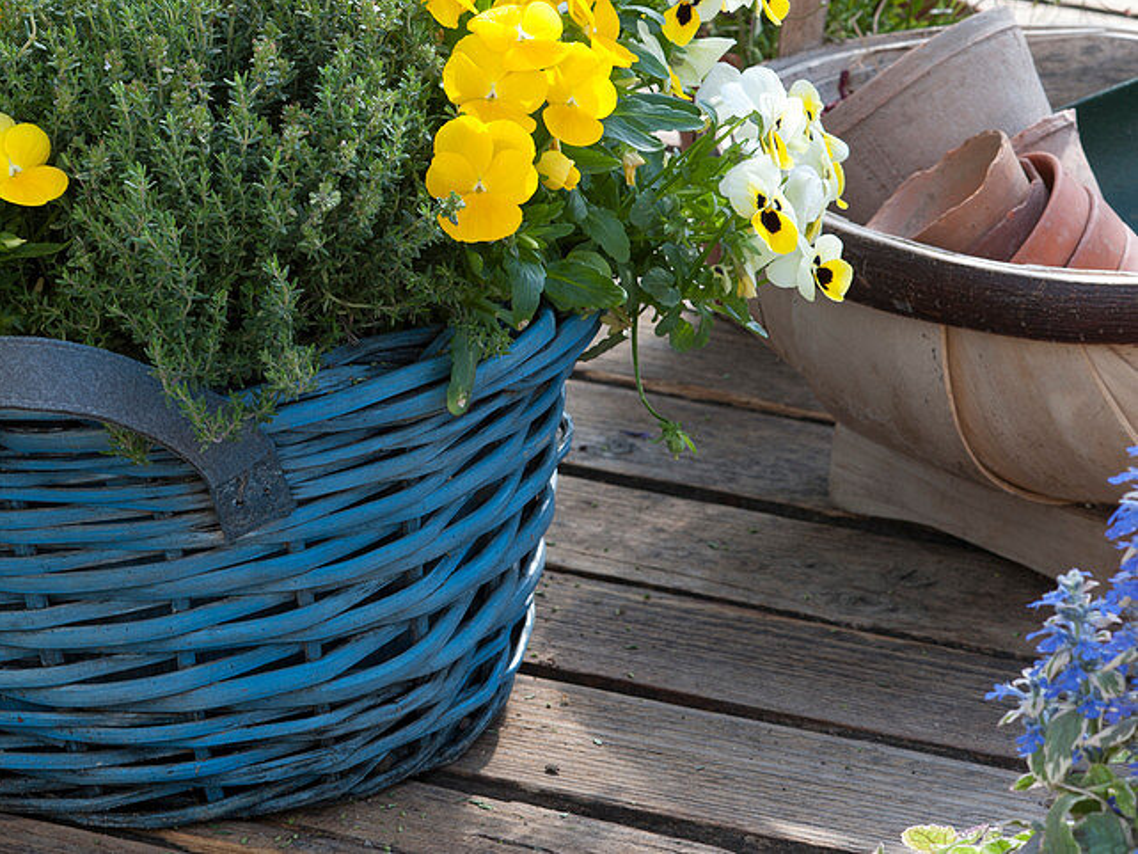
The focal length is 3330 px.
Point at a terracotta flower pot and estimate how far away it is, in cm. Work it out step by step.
Position in the image: (938, 103)
Edge pixels: (847, 160), (1027, 43)
Apparent size = sqrt((1027 - 847)^2 + (160 - 43)^2) = 215 px
True size ≈ 11.4 cm
Depth = focal length * true size / apparent size = 3330 * 11.4 / 215 = 176.6 cm
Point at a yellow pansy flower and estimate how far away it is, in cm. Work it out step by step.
Position in the image: (482, 176)
Edge pixels: (478, 119), (485, 240)
Apparent size = sqrt((485 - 478)^2 + (240 - 119)^2) = 121 px
True size ≈ 4.7 cm
Depth = focal length * true size / apparent size = 3330 * 4.7 / 121 = 129.3 cm
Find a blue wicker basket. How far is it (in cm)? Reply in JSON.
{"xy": [173, 602], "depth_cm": 137.1}
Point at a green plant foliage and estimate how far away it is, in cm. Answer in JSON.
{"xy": [226, 130], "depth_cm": 131.1}
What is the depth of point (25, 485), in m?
1.337
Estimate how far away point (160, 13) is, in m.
1.321
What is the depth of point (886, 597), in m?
1.657
